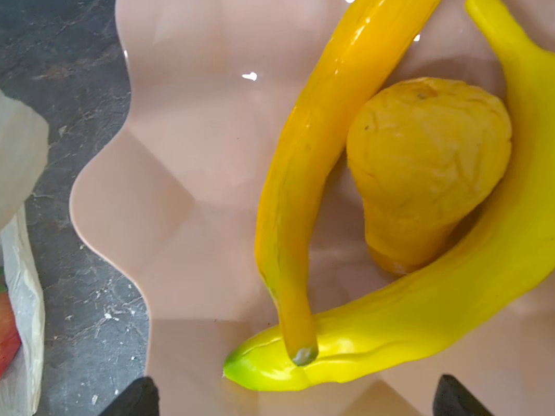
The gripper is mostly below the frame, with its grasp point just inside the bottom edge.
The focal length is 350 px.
<question>Need to align with the lumpy yellow fruit at pixel <430, 133>: what's my horizontal and vertical correction? A rough figure will do.</question>
<answer>0.05 m right, 0.05 m up</answer>
<question>would 0.09 m of forward travel leave the gripper short of the long yellow toy banana at pixel <409, 319>
Yes or no?</question>
<answer>No</answer>
<question>I want to know how far the lumpy yellow fruit at pixel <430, 133> is from the camera. A rough figure will do.</question>
<answer>0.13 m</answer>
<question>hmm, the long yellow toy banana at pixel <409, 319>... left of my hand or right?</question>
<answer>Right</answer>
